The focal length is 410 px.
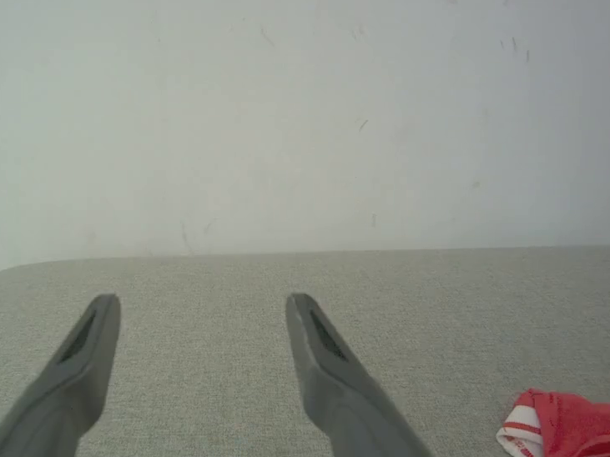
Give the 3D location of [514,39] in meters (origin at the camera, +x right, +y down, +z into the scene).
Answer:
(0.220, -0.202, 0.491)

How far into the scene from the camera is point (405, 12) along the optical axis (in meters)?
0.460

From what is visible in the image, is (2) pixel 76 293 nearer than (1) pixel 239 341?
No

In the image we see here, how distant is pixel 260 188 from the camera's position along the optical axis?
0.525 metres

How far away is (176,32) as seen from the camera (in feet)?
1.410

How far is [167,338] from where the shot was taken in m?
0.306

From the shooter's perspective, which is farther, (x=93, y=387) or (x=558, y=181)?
(x=558, y=181)

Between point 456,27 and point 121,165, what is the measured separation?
40.5 centimetres

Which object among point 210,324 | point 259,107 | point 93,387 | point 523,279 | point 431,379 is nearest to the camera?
point 93,387

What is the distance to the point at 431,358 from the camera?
29.6cm

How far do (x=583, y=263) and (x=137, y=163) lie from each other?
1.553 feet

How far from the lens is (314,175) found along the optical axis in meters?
0.526

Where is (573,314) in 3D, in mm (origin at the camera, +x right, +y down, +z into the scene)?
(196, 65, 341)

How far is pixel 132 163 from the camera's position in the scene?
0.483 metres

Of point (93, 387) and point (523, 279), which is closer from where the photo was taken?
point (93, 387)

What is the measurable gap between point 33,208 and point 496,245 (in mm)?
622

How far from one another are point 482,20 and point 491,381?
0.379 metres

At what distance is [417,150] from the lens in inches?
20.91

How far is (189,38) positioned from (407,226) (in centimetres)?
35.6

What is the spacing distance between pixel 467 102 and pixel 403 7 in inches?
5.16

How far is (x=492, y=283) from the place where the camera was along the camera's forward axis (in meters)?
0.388

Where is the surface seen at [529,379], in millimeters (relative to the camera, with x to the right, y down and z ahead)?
(137, 94, 278)

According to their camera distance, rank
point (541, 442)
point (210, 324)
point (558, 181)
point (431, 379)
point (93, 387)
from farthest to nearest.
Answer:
1. point (558, 181)
2. point (210, 324)
3. point (431, 379)
4. point (541, 442)
5. point (93, 387)
